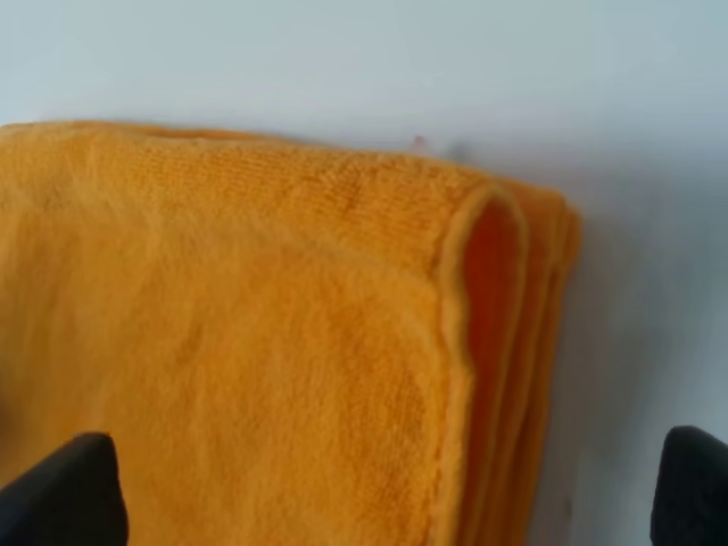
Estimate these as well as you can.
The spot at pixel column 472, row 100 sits 17 cm from the camera.
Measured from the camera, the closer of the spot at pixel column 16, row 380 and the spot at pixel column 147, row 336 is the spot at pixel column 147, row 336.
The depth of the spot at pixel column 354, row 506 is 16 cm.
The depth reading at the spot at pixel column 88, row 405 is 26 cm.
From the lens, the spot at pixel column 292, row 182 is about 16 cm away.
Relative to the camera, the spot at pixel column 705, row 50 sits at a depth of 13 cm.
